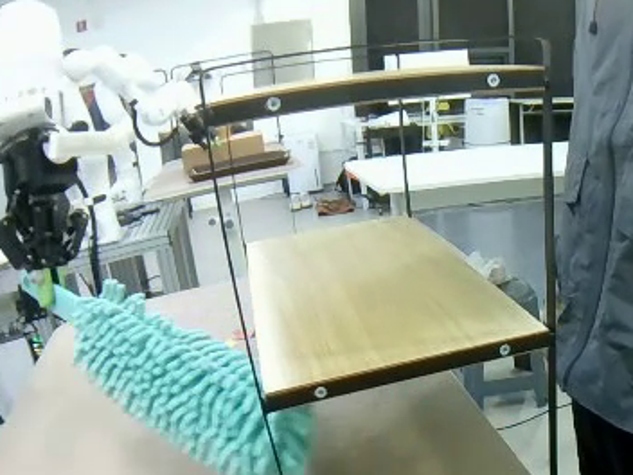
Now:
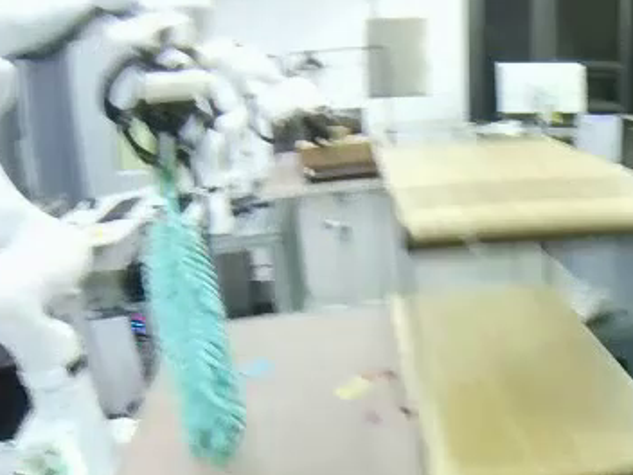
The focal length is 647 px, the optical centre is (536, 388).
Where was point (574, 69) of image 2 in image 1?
[460, 55]
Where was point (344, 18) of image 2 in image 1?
[230, 25]
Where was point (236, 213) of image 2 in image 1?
[124, 222]
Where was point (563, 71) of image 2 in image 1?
[449, 58]
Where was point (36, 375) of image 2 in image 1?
out of view
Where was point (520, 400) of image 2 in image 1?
[364, 303]
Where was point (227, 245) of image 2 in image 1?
[115, 253]
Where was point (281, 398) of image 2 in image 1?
hidden
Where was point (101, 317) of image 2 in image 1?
out of view
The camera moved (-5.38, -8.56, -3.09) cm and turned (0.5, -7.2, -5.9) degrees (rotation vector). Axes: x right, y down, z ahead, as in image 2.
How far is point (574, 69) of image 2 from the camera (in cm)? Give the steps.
Match in image 1: (460, 55)
Lens distortion: too large to triangulate
Estimated depth: about 510.1 cm
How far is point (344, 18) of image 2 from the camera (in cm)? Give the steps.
Match in image 1: (230, 25)
Lens distortion: too large to triangulate
Estimated depth: about 524.4 cm
